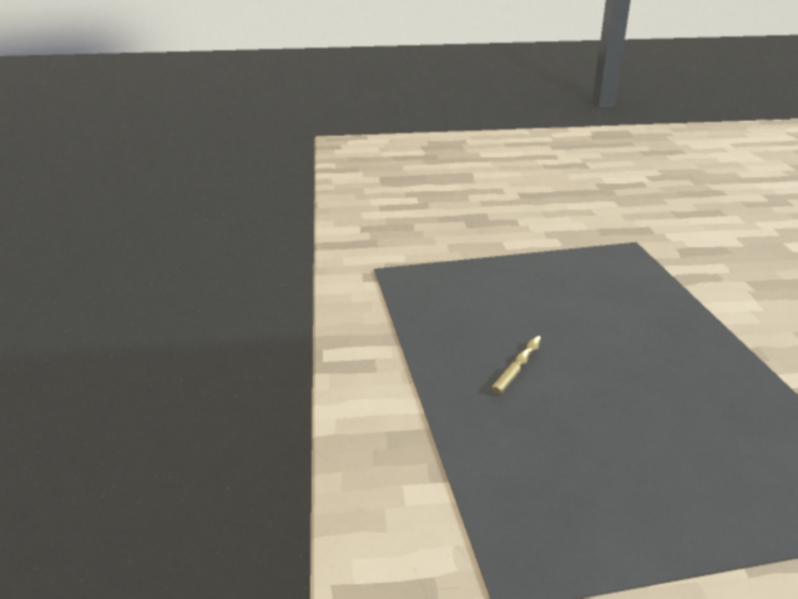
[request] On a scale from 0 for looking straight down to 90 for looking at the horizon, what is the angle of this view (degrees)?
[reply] 59 degrees
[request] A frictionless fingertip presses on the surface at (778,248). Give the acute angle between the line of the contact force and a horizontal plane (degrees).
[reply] 90 degrees
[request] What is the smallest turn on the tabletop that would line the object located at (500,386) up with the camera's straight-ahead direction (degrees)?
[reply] 33 degrees
